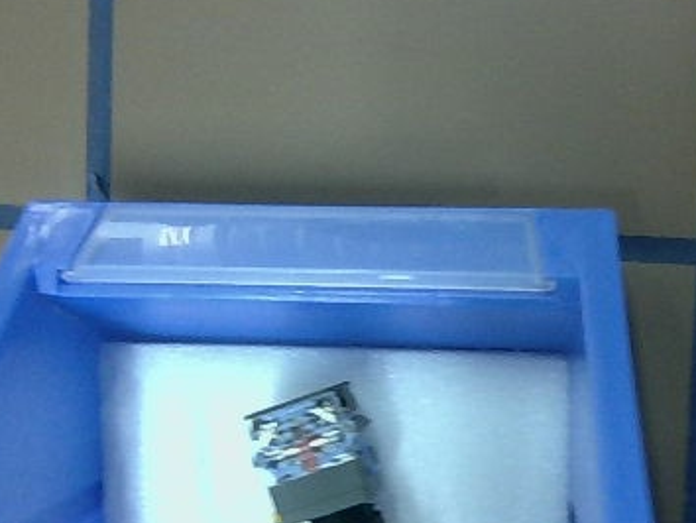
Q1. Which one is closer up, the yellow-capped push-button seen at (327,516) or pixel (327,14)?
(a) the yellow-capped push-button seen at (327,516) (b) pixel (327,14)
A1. a

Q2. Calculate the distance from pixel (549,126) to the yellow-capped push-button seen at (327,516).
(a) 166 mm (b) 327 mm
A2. a

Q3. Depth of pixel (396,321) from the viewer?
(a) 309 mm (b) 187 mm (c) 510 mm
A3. a

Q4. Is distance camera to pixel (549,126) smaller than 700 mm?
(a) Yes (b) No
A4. a

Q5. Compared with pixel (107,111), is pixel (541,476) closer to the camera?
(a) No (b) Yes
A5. b

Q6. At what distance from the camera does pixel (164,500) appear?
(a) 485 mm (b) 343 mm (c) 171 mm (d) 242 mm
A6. b

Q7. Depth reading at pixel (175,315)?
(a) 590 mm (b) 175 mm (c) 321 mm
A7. c

